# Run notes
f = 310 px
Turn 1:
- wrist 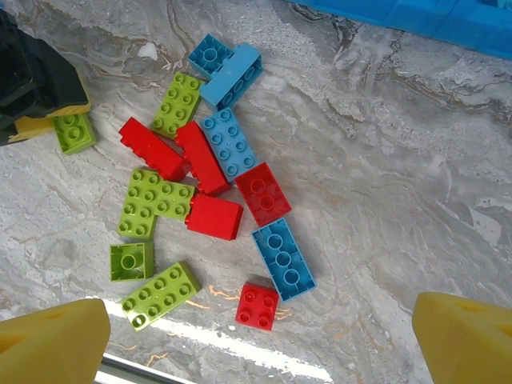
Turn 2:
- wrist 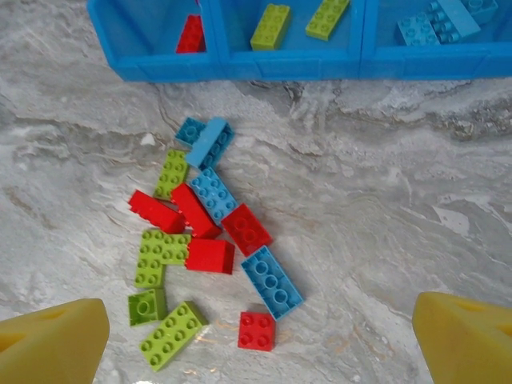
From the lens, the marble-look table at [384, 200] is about 12.4 in away.
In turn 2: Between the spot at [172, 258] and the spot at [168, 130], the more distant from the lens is the spot at [168, 130].
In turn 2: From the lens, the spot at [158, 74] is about 15.7 in away.
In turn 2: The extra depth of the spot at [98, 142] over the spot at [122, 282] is 3.0 in.
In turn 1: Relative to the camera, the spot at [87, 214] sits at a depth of 11.8 in.
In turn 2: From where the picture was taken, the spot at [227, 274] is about 12.9 in away.
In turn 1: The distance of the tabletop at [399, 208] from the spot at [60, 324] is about 10.7 in.
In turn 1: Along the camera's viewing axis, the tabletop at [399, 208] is 11.1 in out.
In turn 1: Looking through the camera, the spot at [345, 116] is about 11.7 in away.
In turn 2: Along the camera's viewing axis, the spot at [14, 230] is 16.3 in out.
